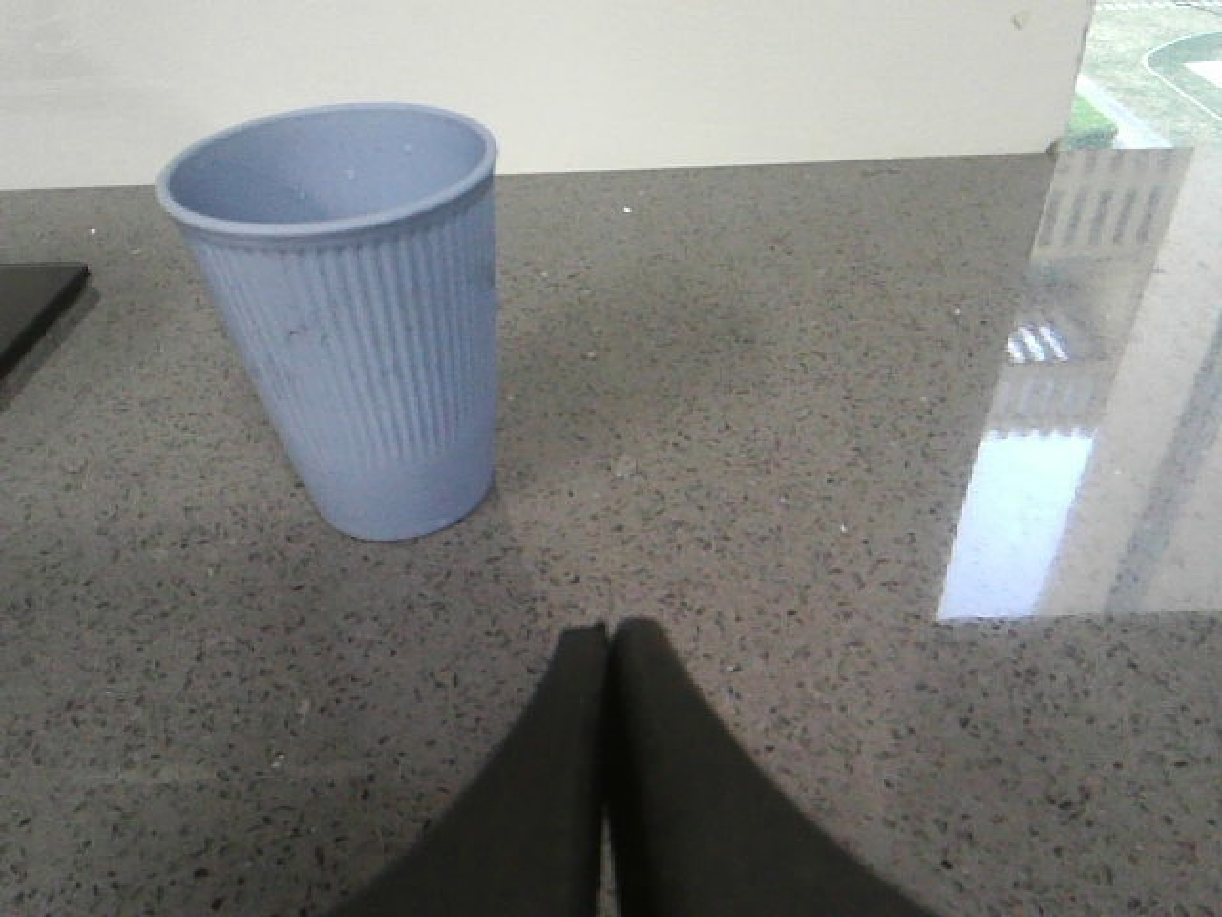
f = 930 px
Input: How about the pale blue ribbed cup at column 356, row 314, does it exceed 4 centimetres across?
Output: Yep.
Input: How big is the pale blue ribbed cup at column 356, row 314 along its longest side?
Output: About 12.0 centimetres.
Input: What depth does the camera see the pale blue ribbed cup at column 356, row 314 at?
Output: About 21.9 centimetres.
